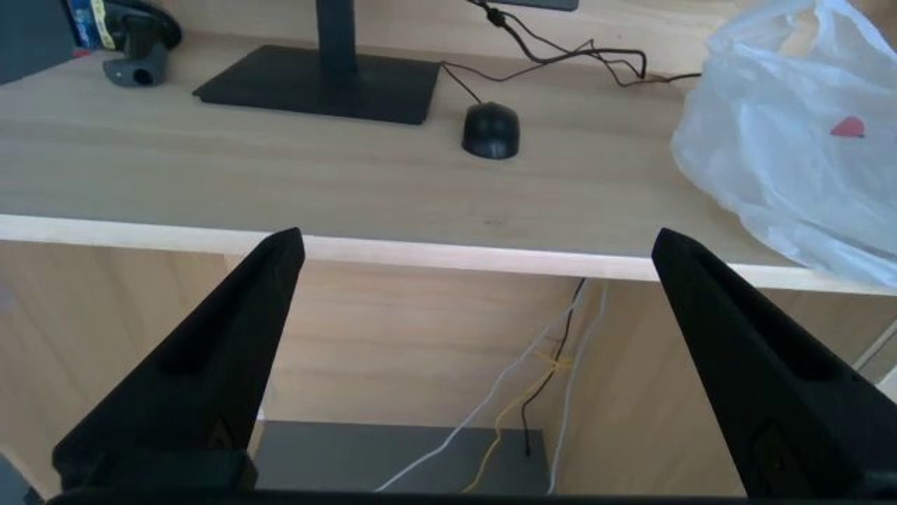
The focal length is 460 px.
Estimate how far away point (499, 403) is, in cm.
109.9
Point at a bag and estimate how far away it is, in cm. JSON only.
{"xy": [799, 142], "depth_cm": 28.7}
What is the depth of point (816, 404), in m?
0.074
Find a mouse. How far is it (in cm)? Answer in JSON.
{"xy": [489, 131], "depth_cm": 38.9}
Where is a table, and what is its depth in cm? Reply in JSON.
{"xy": [421, 239], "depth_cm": 27.0}
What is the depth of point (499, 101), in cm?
51.2
